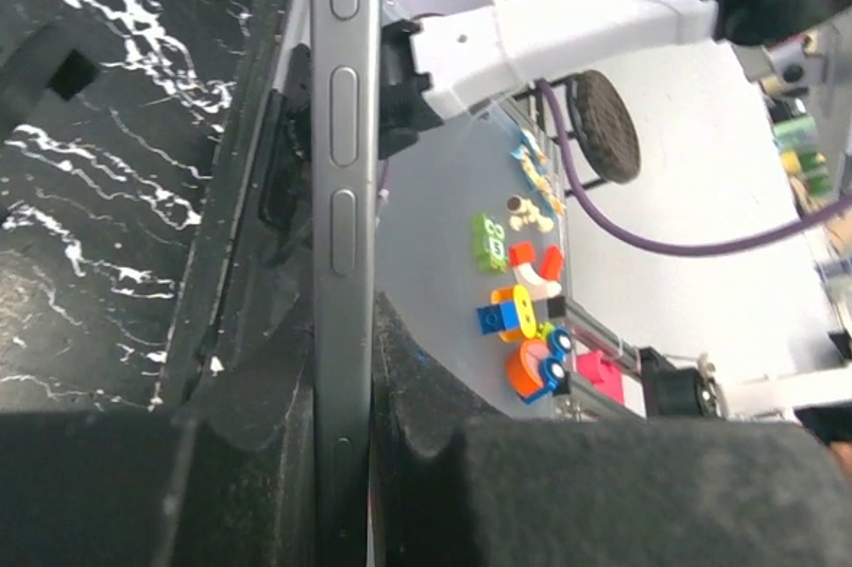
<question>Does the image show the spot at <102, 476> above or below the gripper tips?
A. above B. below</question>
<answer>B. below</answer>
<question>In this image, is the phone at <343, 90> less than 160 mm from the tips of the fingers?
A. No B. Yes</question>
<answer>B. Yes</answer>
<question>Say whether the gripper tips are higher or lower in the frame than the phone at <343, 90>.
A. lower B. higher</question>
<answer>A. lower</answer>
